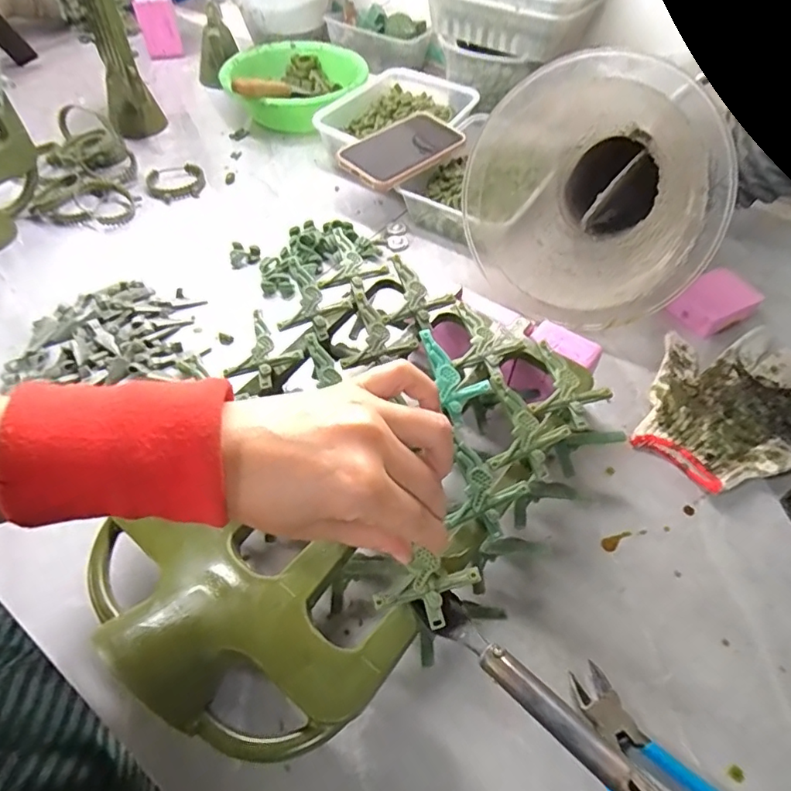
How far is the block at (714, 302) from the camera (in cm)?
52.5
